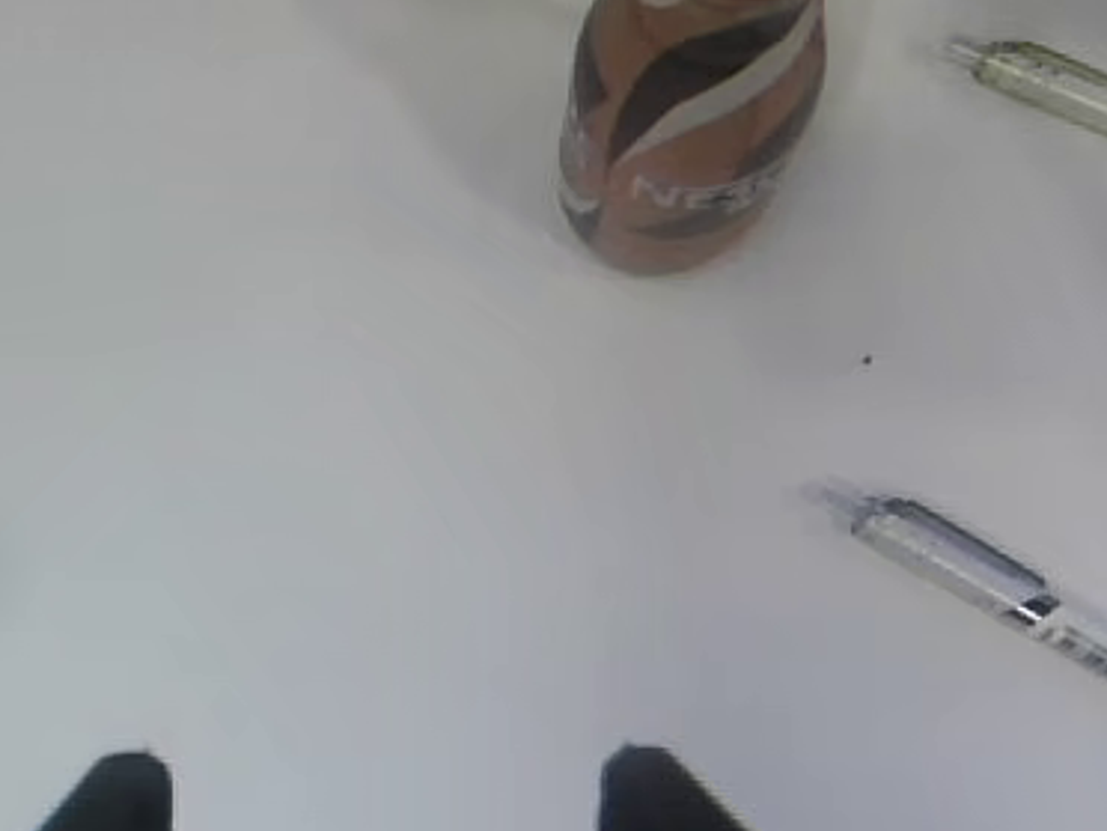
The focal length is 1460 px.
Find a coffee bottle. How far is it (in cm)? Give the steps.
Location: (703, 40)
Edges: (590, 10), (821, 51)
Span in the image = √((821 - 590)² + (51 - 10)²) = 235 px
True span ≈ 4.9 cm
Distance = focal length · true span / span in the image = 1460 · 4.9 / 235 = 30.4 cm
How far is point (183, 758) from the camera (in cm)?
38.5
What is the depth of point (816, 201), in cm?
40.4
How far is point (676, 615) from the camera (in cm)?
38.4
